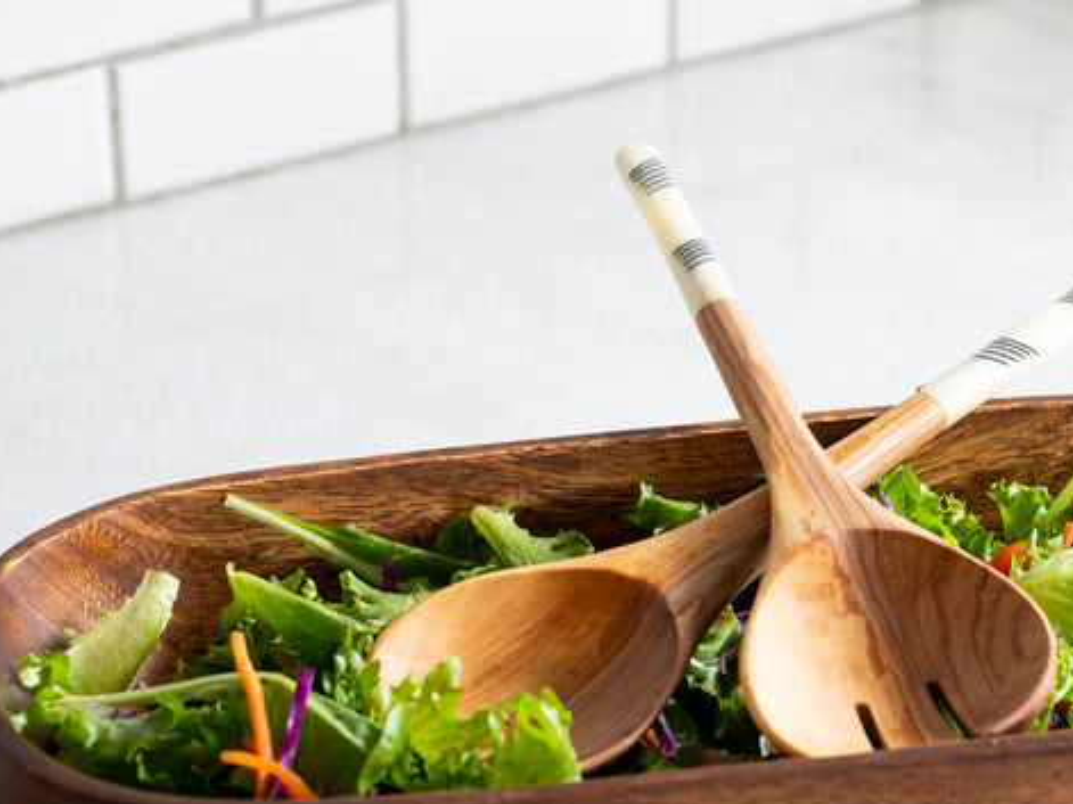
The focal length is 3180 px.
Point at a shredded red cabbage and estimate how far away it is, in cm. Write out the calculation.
Pixel: (295, 718)
Edges: (276, 789), (308, 668)
Span in pixels = sqrt((308 - 276)**2 + (789 - 668)**2) = 125 px
Physical span ~ 3.6 cm
Depth = focal length * physical span / span in pixels = 3180 * 3.6 / 125 = 91.6 cm
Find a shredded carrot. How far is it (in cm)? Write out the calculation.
Pixel: (254, 709)
Edges: (238, 629), (267, 791)
Span in pixels = sqrt((267 - 238)**2 + (791 - 629)**2) = 165 px
Physical span ~ 4.7 cm
Depth = focal length * physical span / span in pixels = 3180 * 4.7 / 165 = 90.6 cm
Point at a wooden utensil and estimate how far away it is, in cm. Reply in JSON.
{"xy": [680, 570], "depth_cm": 101.5}
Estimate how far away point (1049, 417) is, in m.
1.087
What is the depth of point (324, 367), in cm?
139.5
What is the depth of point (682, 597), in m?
1.009
